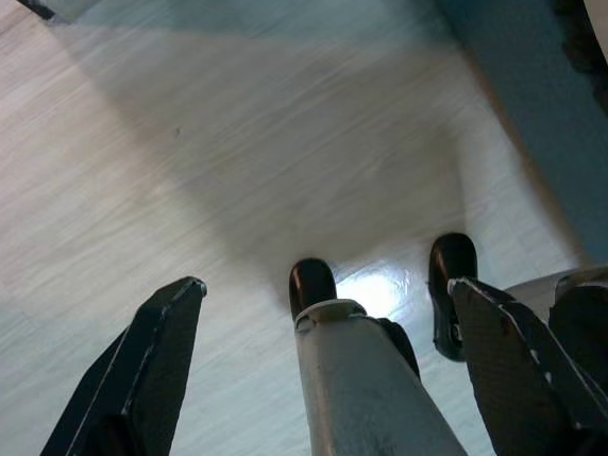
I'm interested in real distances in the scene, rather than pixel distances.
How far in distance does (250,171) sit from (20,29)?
375mm

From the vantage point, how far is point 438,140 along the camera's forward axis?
624 millimetres

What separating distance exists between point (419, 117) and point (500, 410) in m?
0.583

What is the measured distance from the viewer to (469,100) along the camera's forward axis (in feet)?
2.051

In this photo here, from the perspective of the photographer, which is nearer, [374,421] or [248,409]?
[374,421]

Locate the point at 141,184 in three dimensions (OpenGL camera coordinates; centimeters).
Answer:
(-23.0, 6.2, -61.5)

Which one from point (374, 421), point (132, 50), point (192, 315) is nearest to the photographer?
point (192, 315)

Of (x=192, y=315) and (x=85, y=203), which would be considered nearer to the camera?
(x=192, y=315)

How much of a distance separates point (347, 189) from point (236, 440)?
397mm

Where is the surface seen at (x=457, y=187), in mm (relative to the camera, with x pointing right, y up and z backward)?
(221, 58, -630)

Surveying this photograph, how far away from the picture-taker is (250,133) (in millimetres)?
616

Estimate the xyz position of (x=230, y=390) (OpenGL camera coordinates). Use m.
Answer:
(-0.107, -0.236, -0.631)

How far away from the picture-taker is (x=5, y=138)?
60.6cm

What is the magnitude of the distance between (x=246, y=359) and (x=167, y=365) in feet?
1.890

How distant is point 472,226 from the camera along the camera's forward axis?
0.633 m

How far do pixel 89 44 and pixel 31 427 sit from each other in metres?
0.554

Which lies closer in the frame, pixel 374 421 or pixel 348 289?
pixel 374 421

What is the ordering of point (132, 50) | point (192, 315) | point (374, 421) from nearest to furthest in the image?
point (192, 315) → point (374, 421) → point (132, 50)

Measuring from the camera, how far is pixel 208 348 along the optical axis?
630 millimetres

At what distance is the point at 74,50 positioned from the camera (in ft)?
1.979

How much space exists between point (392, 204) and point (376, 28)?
0.826 feet

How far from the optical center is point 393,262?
632 mm

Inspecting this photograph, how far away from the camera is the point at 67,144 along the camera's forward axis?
60.8 cm
